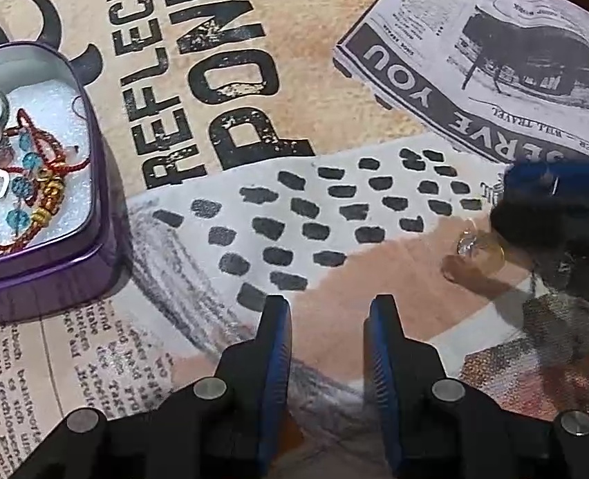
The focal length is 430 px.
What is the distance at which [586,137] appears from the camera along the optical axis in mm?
187

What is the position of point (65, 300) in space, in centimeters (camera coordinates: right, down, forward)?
(-7.0, 2.0, 11.6)

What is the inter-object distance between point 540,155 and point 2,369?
0.251m

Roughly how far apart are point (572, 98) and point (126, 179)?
24.1 centimetres

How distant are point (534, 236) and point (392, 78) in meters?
0.127

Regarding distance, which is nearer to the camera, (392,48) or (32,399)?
(32,399)

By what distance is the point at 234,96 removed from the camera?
171 millimetres

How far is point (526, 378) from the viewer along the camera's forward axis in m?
0.134

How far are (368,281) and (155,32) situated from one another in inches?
5.71

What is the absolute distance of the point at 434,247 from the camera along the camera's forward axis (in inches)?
6.31

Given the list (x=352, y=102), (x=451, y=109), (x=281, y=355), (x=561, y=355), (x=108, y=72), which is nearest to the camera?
(x=281, y=355)

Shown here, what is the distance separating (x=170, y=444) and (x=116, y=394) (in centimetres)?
5.0

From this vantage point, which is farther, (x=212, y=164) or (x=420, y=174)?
(x=420, y=174)

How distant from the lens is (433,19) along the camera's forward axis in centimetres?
22.6

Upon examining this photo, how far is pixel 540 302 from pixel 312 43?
0.159 m

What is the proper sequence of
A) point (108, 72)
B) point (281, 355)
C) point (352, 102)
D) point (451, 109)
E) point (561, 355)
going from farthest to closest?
point (451, 109)
point (352, 102)
point (108, 72)
point (561, 355)
point (281, 355)

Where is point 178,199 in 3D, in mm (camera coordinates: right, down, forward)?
(-41, -14, 148)

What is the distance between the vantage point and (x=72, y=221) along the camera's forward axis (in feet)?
0.356

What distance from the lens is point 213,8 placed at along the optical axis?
7.16 inches

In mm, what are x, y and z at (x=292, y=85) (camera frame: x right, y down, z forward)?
(-2, -68, 181)

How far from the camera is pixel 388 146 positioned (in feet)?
0.607

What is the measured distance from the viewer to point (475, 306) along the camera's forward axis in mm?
147

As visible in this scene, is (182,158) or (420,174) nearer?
(182,158)
